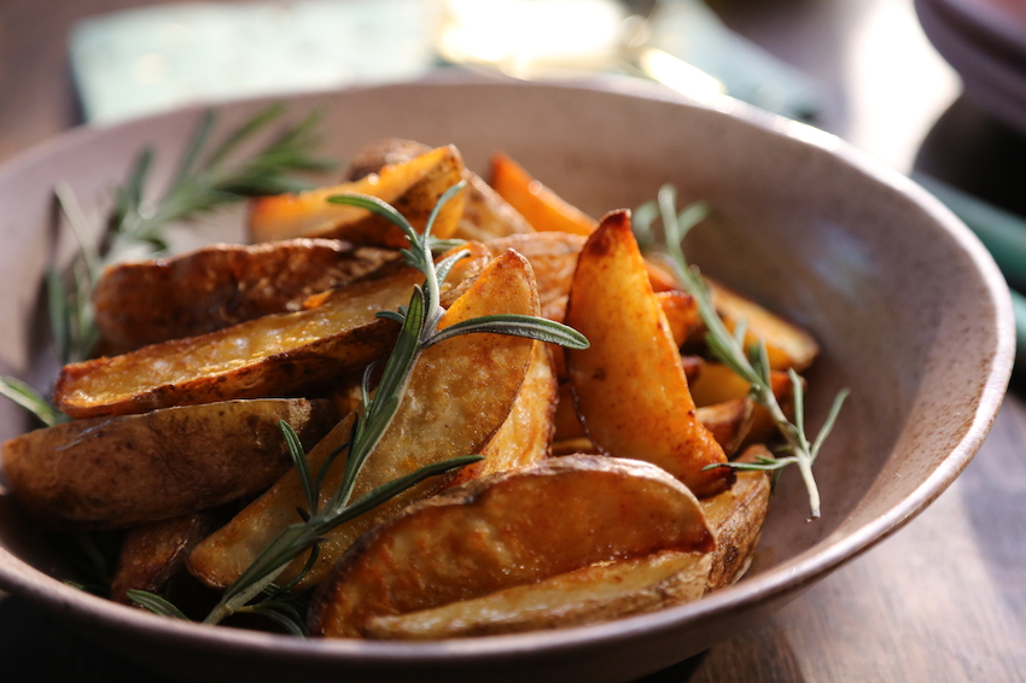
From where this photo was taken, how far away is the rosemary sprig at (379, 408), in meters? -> The rosemary sprig at (379, 408) appears at a camera distance of 0.223 m.
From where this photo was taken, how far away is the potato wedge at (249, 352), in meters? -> The potato wedge at (249, 352) appears at a camera distance of 0.250 m.
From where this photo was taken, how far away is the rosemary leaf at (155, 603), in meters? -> The rosemary leaf at (155, 603) appears at a camera distance of 0.226 m.
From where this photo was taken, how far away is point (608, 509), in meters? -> Point (608, 509) appears at a camera distance of 0.215 m.
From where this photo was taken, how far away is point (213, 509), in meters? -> Point (213, 509) appears at a camera distance of 0.252 m.
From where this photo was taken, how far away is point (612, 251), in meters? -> Point (612, 251) appears at a camera distance of 0.258 m.
